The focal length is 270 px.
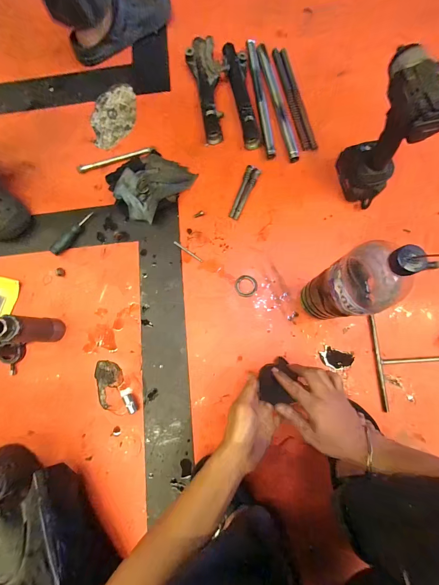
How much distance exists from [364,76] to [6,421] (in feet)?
3.99

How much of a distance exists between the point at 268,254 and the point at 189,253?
0.615 feet

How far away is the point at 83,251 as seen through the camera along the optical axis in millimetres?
646

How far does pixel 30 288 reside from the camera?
25.54 inches

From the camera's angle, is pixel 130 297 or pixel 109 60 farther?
pixel 109 60

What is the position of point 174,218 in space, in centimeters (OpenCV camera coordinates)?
(-10.9, -17.9, 64.6)

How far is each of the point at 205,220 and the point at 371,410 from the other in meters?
0.55

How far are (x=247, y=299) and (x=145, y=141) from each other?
19.53 inches

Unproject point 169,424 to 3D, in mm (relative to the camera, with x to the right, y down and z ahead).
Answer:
(-108, 284, 571)

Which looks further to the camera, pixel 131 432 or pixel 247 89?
pixel 247 89

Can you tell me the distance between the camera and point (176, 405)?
577 millimetres

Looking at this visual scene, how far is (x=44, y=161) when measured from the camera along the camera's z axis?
28.05 inches

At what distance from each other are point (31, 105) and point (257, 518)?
1191 millimetres

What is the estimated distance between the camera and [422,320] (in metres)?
0.58

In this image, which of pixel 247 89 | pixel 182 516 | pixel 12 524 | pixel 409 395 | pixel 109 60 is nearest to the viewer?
pixel 182 516

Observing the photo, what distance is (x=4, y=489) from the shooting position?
1.520 feet

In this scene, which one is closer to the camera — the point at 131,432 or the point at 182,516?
the point at 182,516

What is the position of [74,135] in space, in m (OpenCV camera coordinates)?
(-0.405, -0.440, 0.745)

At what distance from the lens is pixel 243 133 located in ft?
2.20

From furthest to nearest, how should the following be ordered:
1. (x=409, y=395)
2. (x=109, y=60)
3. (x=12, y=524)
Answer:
(x=109, y=60) > (x=409, y=395) > (x=12, y=524)

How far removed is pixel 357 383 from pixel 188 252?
46.5cm

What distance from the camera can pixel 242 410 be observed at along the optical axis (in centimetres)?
38.3

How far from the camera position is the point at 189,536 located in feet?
1.06
